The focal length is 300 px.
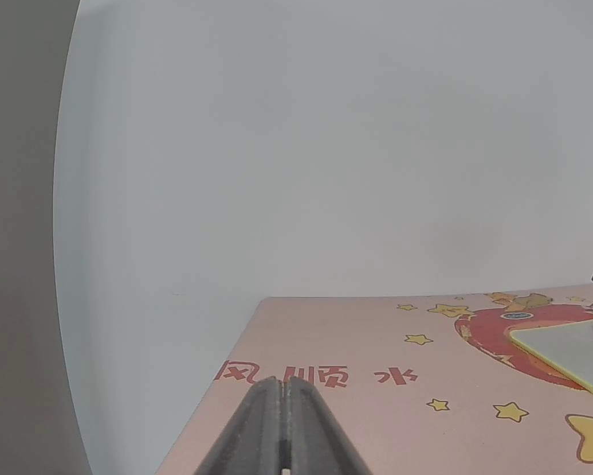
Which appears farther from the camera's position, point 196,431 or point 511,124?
point 511,124

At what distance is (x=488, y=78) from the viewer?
57.1 cm

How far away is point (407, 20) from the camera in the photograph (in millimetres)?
564

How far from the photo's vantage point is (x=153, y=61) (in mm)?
568

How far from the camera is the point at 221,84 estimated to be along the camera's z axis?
572 mm

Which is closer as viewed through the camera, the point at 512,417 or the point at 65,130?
the point at 512,417

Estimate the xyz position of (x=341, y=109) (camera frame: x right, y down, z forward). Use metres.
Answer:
(0.093, -0.258, 0.578)

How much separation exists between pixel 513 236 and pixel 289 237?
494 millimetres

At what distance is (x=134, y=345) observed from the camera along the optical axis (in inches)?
23.21

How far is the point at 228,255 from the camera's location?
1.919 feet

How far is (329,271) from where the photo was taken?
0.585m

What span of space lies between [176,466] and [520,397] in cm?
27.2

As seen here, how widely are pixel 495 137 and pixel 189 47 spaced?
0.707 metres

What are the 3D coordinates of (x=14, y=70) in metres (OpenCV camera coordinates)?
(-0.423, -0.254, 0.298)

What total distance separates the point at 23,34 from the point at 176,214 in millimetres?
435

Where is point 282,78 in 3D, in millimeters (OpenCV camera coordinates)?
(-25, -328, 574)

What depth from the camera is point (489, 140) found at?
1.899 ft

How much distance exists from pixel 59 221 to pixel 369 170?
2.321 feet

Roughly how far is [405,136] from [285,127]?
24.6cm

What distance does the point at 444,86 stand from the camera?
0.574 metres

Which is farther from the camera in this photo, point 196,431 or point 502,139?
point 502,139
